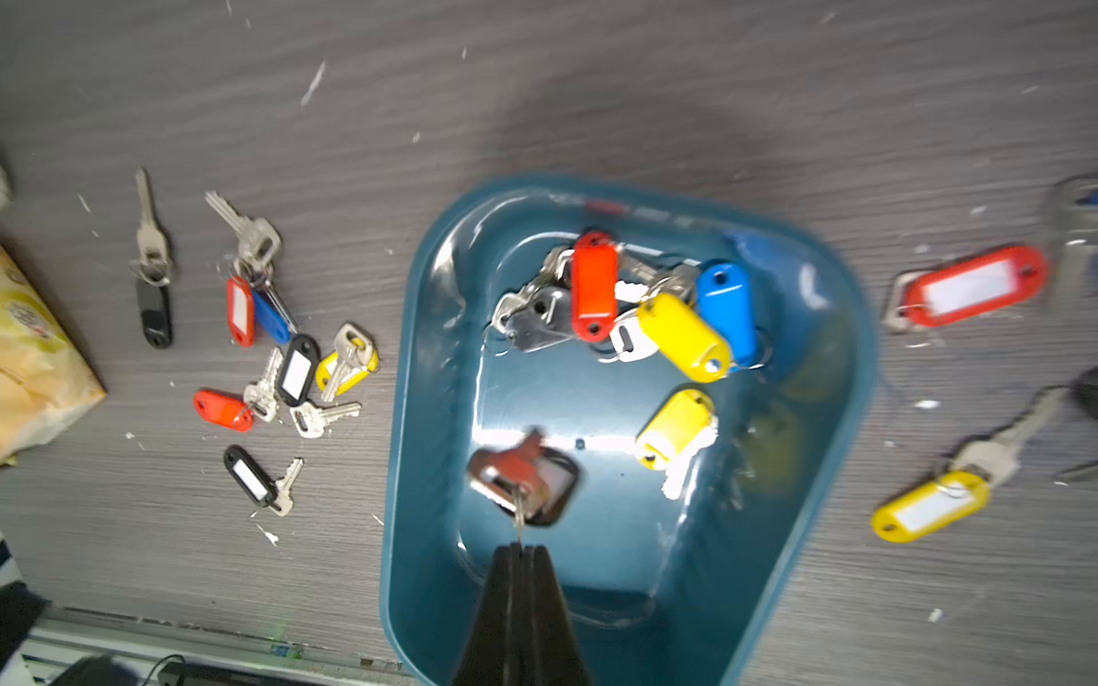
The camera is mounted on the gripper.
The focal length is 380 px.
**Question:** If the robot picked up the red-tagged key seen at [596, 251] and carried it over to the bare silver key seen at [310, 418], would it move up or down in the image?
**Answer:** down

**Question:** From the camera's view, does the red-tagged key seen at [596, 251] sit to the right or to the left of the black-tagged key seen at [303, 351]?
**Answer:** right

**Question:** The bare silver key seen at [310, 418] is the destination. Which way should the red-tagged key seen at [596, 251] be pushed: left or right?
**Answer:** left

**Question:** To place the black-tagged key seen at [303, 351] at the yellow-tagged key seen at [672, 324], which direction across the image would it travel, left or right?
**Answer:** right

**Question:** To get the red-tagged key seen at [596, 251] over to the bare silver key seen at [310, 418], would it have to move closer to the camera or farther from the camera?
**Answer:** farther

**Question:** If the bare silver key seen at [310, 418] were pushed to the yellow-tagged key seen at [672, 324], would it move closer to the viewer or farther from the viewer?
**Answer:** closer

